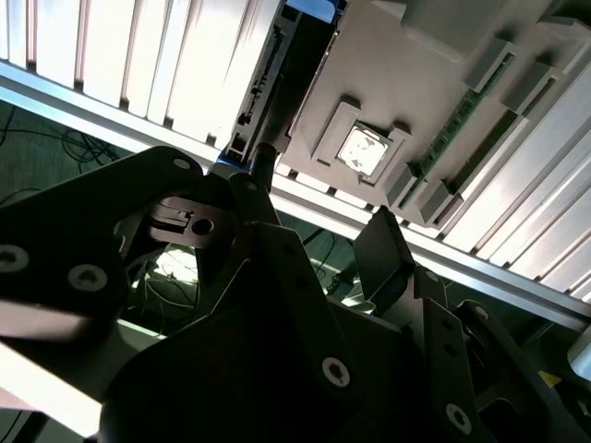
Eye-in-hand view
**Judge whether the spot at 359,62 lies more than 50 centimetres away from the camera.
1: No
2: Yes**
1

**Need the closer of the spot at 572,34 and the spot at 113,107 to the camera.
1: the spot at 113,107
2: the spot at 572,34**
2

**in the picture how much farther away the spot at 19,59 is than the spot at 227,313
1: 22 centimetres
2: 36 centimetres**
1

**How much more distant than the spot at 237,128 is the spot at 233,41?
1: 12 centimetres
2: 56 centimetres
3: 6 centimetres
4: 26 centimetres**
1

